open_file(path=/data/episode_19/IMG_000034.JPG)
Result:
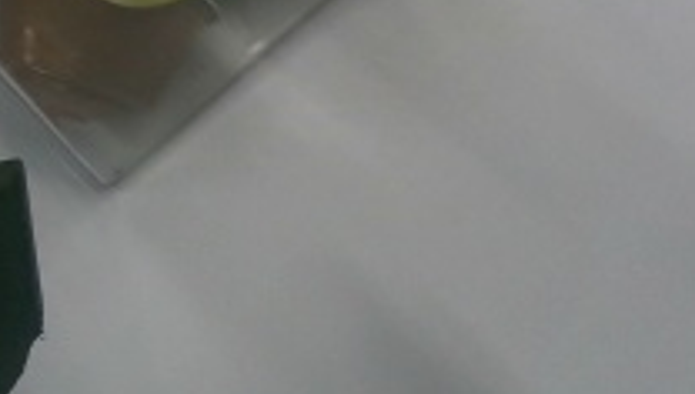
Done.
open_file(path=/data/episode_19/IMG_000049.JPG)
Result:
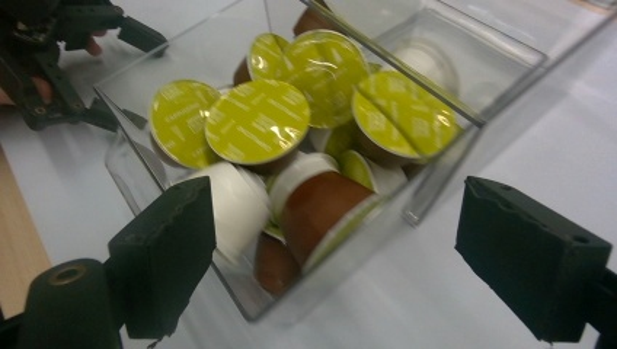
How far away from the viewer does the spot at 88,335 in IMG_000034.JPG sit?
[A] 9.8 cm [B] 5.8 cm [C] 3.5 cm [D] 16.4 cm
D
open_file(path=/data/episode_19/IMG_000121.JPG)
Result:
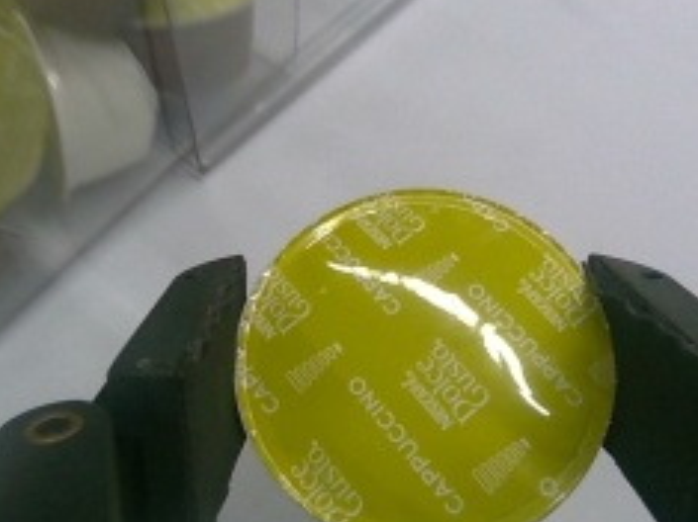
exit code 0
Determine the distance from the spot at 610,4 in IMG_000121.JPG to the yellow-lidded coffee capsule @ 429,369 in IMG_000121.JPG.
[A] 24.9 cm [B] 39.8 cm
A
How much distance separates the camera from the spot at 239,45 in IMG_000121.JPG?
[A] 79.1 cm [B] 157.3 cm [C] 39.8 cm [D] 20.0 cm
D
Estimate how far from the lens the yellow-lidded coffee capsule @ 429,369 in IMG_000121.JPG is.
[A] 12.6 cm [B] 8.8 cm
B
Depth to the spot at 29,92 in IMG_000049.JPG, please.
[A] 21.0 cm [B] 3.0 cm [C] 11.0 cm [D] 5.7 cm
A
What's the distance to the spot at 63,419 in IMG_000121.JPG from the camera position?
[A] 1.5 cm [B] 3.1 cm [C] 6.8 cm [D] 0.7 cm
C
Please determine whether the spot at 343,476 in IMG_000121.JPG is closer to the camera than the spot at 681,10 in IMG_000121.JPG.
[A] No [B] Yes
B
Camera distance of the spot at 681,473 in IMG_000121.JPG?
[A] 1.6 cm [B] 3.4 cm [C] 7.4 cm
C
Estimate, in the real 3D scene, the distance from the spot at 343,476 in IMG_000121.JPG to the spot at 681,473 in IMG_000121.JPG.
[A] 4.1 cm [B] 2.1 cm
A
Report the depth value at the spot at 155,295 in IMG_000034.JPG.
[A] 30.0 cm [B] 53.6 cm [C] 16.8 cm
C
